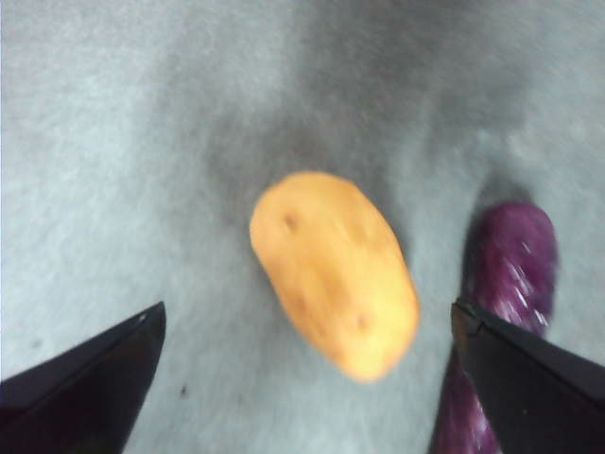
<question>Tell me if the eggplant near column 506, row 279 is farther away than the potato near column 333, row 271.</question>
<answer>Yep.</answer>
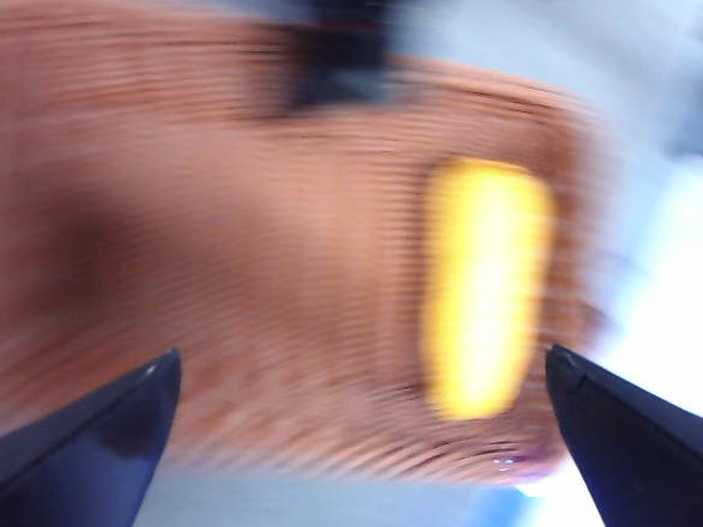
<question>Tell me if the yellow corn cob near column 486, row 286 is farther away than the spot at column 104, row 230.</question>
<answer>Yep.</answer>
